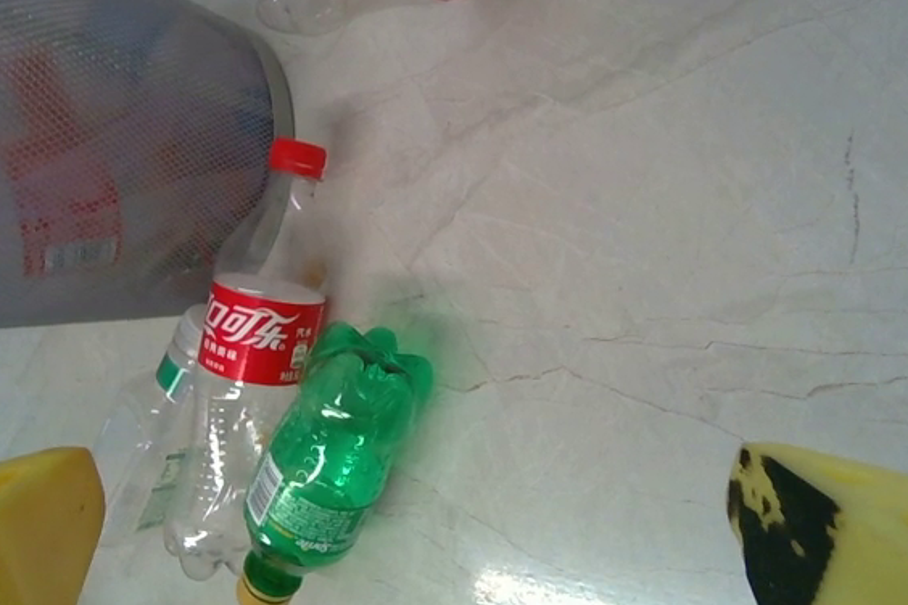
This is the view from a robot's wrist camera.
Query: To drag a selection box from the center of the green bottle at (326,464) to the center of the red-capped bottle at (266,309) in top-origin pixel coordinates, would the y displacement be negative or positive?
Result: Negative
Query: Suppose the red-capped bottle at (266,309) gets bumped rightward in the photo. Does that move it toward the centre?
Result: Yes
